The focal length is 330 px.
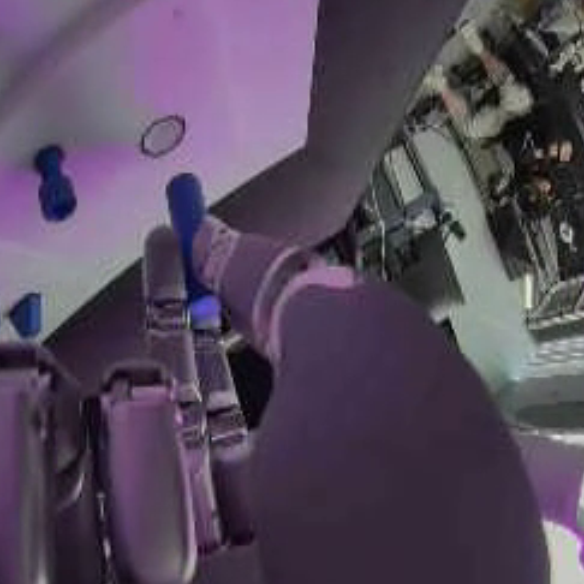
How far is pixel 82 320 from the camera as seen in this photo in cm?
27.3

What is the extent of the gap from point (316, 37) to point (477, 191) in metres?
3.167

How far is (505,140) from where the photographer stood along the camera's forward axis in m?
2.299

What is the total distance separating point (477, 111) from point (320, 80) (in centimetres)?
265.7

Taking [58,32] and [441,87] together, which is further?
[441,87]

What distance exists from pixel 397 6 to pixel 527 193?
116.00 inches

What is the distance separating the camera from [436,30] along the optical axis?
0.623 feet

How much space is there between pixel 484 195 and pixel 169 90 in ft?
10.610

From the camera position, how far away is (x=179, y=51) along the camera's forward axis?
107mm

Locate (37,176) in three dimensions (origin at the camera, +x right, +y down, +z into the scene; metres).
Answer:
(-0.098, -0.040, 0.101)

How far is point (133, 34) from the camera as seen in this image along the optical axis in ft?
0.285

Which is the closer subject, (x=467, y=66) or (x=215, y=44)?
(x=215, y=44)

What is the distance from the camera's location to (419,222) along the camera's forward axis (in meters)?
1.561

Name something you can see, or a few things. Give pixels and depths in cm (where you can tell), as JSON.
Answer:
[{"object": "short blue peg", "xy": [191, 231]}, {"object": "blue stud", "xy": [56, 176], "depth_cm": 9.6}]

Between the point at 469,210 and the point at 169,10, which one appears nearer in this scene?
the point at 169,10

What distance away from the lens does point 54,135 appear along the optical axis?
0.093 m

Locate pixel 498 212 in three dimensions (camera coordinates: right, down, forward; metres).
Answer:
(1.912, -0.642, 2.660)

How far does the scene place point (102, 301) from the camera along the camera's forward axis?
26.7 centimetres
